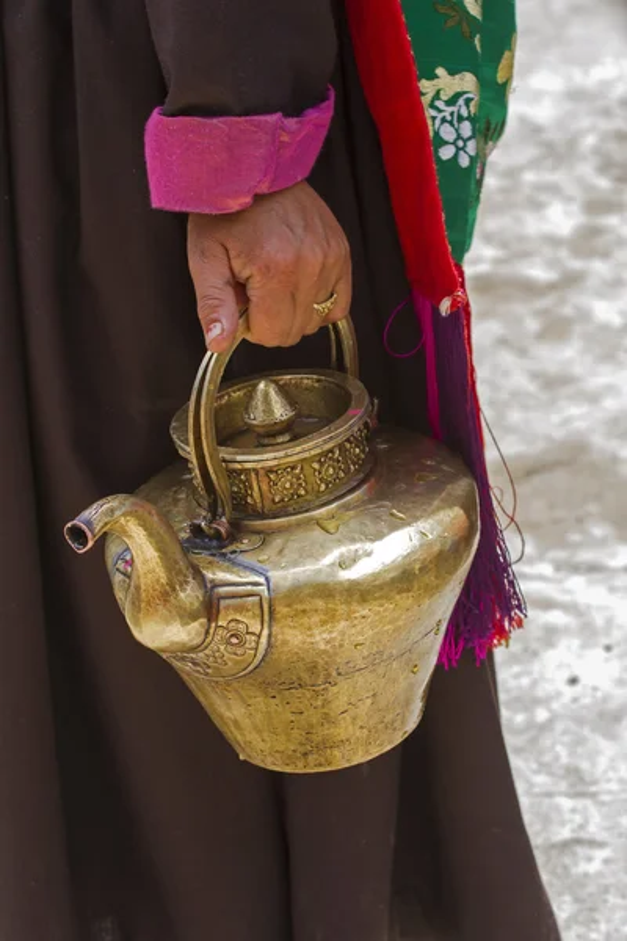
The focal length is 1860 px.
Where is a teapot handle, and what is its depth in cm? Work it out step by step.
Pixel: (206, 414)
Endpoints: (193, 469), (345, 317)
Span in the image = sqrt((345 - 193)**2 + (469 - 317)**2) = 215 px
Physical span ~ 12.7 cm
Distance from the camera = focal length * physical span / span in the image = 1860 * 12.7 / 215 = 109.9 cm
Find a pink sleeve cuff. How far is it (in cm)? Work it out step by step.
Pixel: (231, 157)
Endpoints: (148, 174), (325, 135)
Span in the image = sqrt((325 - 148)**2 + (174 - 135)**2) = 181 px
Physical span ~ 10.6 cm
Distance from the camera = focal length * physical span / span in the image = 1860 * 10.6 / 181 = 108.9 cm
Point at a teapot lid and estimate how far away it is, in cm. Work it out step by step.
Pixel: (281, 436)
Endpoints: (190, 463), (372, 410)
Span in the image = sqrt((372 - 190)**2 + (463 - 410)**2) = 190 px
Physical span ~ 11.6 cm
Distance from the camera = focal length * physical span / span in the image = 1860 * 11.6 / 190 = 113.6 cm
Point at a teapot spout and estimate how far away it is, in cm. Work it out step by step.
Pixel: (152, 573)
Endpoints: (104, 501), (196, 646)
Span in the image = sqrt((196 - 104)**2 + (646 - 501)**2) = 172 px
Physical span ~ 10.0 cm
Distance from the camera = focal length * physical span / span in the image = 1860 * 10.0 / 172 = 108.1 cm
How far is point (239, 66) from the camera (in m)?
1.074
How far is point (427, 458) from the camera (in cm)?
119.6
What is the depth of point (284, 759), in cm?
118.4
